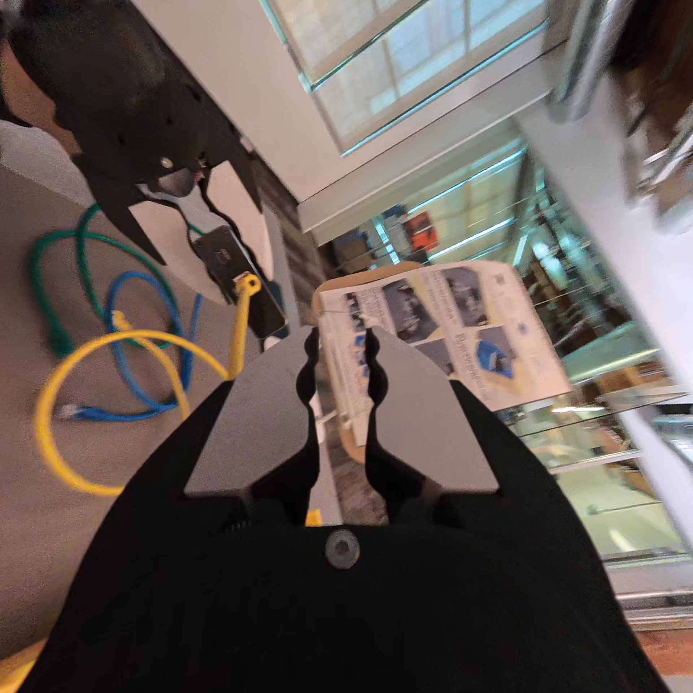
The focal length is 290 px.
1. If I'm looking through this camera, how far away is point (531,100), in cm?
270.6 cm.
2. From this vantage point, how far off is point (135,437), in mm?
307 mm.
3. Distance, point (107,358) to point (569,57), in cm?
360.2 cm.
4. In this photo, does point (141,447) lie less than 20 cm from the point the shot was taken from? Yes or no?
No.
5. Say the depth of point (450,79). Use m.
2.830 m.
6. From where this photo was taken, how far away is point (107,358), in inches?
12.2 in.
